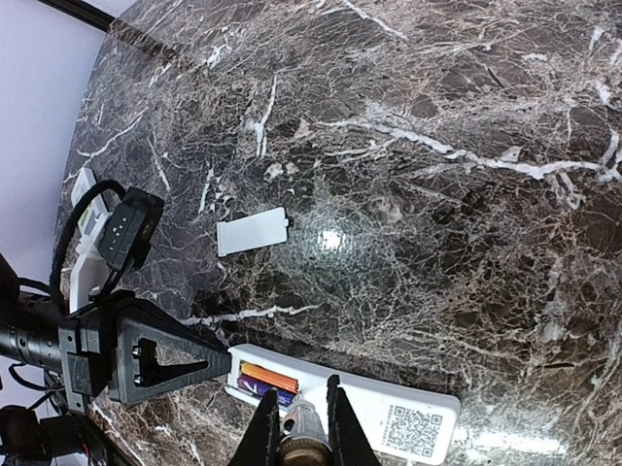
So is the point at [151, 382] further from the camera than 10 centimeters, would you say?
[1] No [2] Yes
2

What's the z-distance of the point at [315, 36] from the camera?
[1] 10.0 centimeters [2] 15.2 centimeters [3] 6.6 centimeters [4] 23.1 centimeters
4

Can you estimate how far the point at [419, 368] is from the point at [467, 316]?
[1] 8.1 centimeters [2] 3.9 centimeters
2

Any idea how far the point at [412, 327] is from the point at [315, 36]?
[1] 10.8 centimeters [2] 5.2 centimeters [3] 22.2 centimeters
3

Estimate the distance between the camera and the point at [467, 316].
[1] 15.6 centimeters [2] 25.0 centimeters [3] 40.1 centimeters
1

